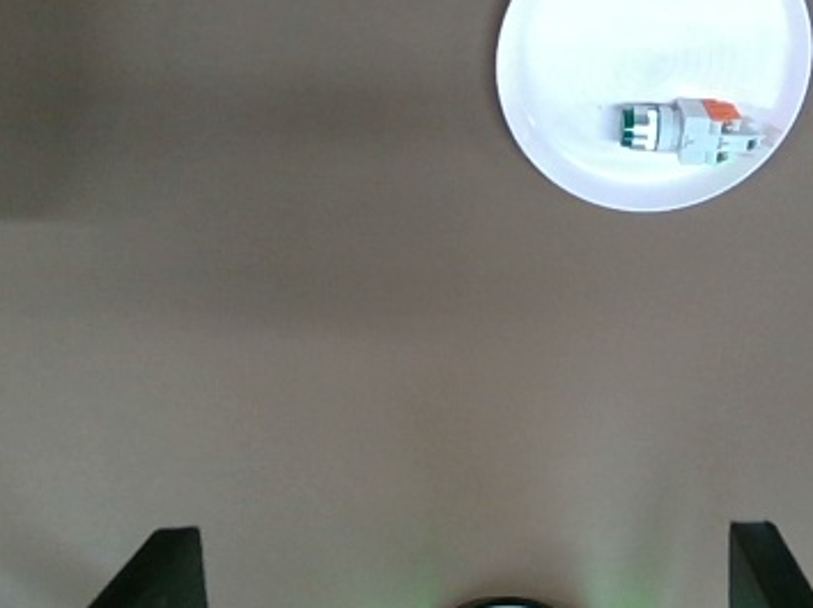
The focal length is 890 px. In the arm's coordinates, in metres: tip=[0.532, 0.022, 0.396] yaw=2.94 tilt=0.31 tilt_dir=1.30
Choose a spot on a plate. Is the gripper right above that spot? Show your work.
Plate: at (662, 1)
Where the gripper would land: (513, 43)
Offset right in the picture ≈ 0.086 m
Offset up in the picture ≈ 0.022 m
Picture right, in the arm's axes = (cos(yaw), sin(yaw)) = (cos(2.94), sin(2.94)) = (-0.980, 0.200)
Picture up, in the arm's axes = (-sin(yaw), cos(yaw)) = (-0.200, -0.980)
Move = offset right * picture right + offset up * picture up = 0.086 * (-0.980, 0.200) + 0.022 * (-0.200, -0.980) = (-0.089, -0.004) m
Target = tip + move = (0.532, 0.022) + (-0.089, -0.004) = (0.443, 0.018) m
Length of the move = sqrt((-0.089)^2 + (-0.004)^2) = 0.089 m
Lined up (within 0.02 m)? 0.089 >= 0.02, so no
